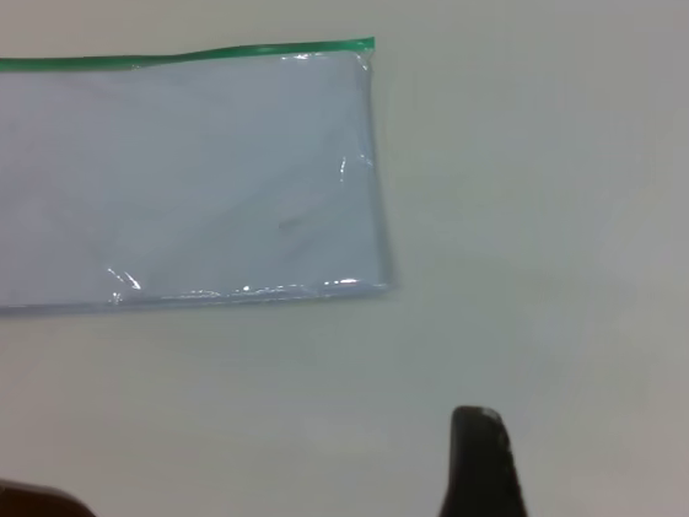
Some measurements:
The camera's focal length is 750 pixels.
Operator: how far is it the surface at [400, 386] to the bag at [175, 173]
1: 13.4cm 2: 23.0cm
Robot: 2
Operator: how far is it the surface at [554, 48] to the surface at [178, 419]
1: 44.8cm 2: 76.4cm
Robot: 1
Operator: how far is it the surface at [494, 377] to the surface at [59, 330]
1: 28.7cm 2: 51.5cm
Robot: 1
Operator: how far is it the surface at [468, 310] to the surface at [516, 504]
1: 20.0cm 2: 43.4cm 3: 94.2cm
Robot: 2
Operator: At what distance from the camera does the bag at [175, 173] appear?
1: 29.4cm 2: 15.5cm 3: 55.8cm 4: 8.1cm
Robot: 3
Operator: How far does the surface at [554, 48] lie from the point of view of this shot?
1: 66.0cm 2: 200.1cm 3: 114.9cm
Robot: 1
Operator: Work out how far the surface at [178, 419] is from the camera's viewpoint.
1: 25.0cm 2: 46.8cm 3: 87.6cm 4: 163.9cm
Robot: 2
